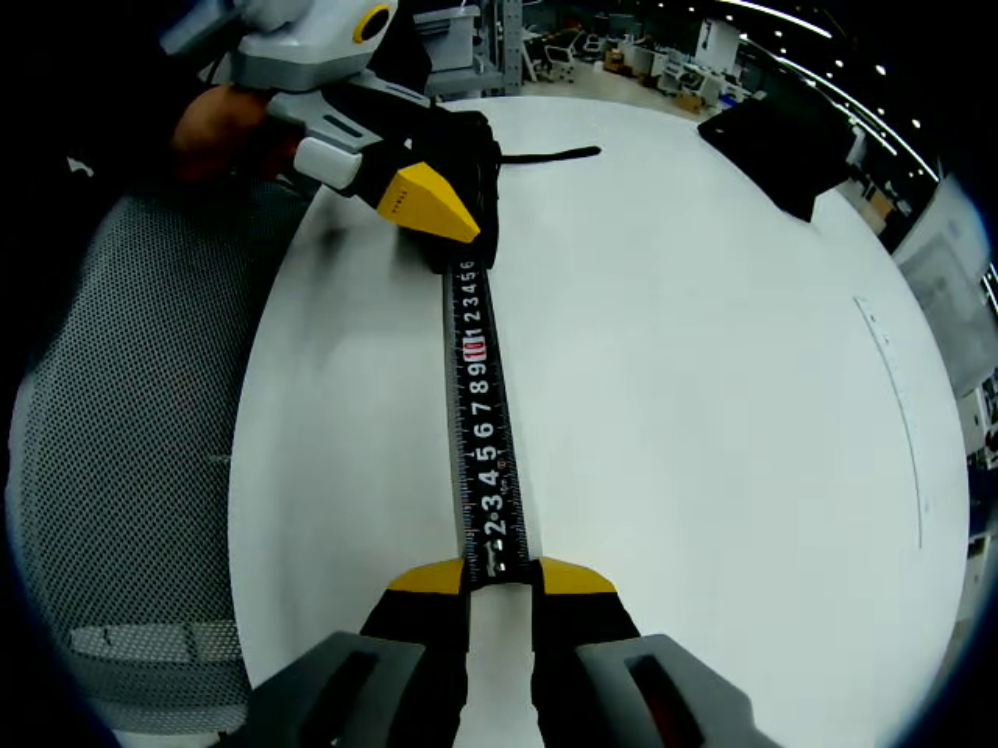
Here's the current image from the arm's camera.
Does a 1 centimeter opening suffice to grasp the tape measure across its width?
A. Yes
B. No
B

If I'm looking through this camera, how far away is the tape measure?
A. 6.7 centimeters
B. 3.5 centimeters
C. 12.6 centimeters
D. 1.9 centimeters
C

